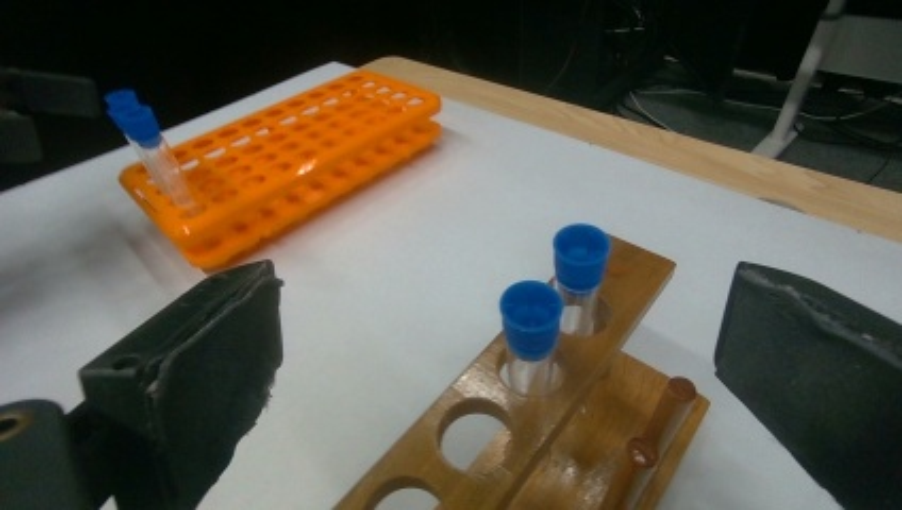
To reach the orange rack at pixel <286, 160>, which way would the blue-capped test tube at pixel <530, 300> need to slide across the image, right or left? left
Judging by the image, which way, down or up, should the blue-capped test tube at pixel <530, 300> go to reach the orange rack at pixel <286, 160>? up
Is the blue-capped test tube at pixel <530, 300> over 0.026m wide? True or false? false
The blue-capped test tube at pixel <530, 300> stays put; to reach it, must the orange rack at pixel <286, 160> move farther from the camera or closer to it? closer
